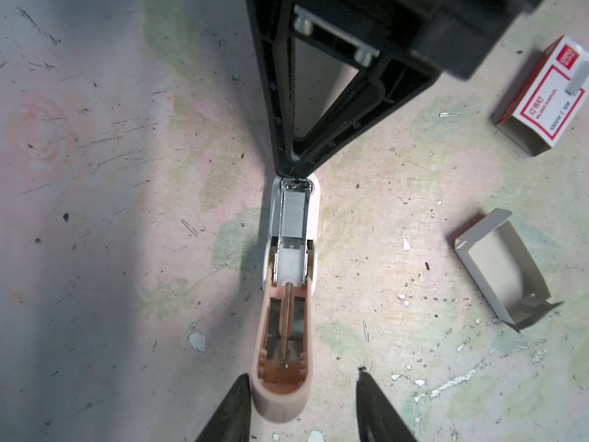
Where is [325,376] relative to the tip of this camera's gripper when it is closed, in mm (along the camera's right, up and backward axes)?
(17, -32, -57)

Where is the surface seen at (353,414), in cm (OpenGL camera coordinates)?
(3.7, -11.4, -14.6)

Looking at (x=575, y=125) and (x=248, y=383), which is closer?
(x=248, y=383)

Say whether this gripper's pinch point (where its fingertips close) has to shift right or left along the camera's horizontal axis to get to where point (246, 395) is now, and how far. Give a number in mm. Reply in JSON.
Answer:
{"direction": "left", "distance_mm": 18}

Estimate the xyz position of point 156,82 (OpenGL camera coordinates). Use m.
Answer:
(-0.079, 0.073, -0.151)

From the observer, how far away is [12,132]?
15.0 cm

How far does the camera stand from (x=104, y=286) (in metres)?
0.148

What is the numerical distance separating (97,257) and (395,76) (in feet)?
0.570

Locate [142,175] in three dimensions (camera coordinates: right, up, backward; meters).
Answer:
(-0.088, 0.024, -0.150)

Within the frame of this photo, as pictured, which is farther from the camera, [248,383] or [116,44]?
[116,44]

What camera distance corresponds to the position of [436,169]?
15.1cm

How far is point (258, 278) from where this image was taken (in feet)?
0.487

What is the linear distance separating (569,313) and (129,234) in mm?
277

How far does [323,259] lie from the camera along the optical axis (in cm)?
14.9

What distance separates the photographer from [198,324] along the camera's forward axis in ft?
0.483

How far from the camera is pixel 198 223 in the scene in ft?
0.489

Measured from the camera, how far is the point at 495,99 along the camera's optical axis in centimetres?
15.3

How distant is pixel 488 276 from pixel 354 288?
85mm

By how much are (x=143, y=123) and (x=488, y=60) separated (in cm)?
20.7

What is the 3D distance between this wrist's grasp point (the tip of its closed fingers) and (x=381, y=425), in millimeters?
35

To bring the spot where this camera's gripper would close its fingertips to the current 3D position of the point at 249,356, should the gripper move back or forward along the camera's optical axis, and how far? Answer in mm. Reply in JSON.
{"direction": "forward", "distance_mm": 57}

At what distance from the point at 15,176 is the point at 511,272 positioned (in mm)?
300

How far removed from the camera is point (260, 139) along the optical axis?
0.151 m

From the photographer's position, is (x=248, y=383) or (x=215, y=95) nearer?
(x=248, y=383)

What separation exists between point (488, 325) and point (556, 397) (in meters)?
0.066
